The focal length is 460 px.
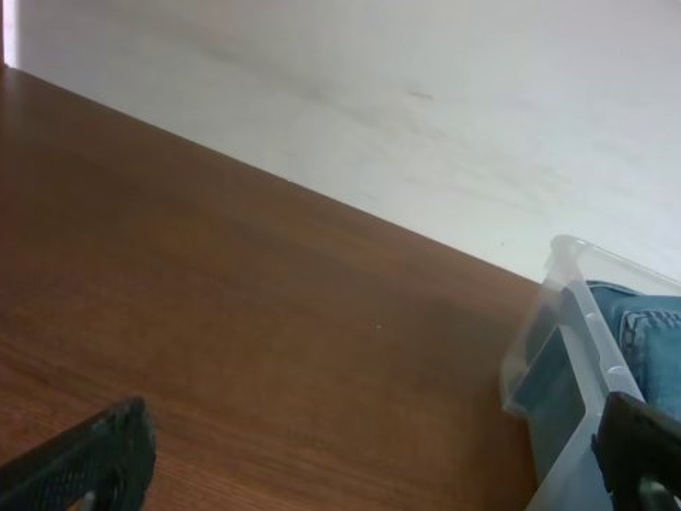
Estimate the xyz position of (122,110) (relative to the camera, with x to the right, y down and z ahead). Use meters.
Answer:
(-0.286, -0.192, 0.634)

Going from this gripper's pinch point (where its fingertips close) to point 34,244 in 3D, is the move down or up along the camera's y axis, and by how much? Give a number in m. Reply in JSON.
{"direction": "up", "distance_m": 0.042}

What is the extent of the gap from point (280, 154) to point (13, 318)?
1.234 feet

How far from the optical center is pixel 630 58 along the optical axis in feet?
1.609

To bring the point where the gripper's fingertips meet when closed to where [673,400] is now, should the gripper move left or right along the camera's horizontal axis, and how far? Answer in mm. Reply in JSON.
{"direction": "right", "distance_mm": 191}

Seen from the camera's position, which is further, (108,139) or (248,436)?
(108,139)

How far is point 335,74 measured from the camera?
561mm

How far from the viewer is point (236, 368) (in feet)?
1.097

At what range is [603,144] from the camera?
1.752ft

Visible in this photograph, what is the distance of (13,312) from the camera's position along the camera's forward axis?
1.038 ft

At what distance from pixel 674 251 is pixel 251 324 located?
553 mm

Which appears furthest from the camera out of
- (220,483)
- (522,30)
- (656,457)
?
(522,30)

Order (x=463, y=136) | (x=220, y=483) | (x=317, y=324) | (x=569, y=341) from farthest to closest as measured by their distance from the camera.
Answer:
1. (x=463, y=136)
2. (x=317, y=324)
3. (x=569, y=341)
4. (x=220, y=483)

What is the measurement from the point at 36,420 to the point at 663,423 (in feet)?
0.967

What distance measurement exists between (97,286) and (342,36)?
14.96 inches

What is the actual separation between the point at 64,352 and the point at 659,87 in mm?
626

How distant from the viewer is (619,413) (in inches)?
3.26

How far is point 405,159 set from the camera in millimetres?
592

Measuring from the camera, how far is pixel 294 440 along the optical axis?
0.980ft

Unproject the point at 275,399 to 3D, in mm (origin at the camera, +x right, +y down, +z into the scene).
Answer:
(-44, 99, 322)

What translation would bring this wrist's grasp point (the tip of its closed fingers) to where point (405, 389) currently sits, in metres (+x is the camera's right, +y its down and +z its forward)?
(0.045, 0.075, 0.275)

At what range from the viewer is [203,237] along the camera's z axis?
45.7cm

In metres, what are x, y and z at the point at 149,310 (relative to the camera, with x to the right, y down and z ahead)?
(-0.141, 0.041, 0.356)

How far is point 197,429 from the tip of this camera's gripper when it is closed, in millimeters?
224

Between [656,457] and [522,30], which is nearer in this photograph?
[656,457]

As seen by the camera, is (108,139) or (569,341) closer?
(569,341)

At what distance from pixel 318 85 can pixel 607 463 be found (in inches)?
21.65
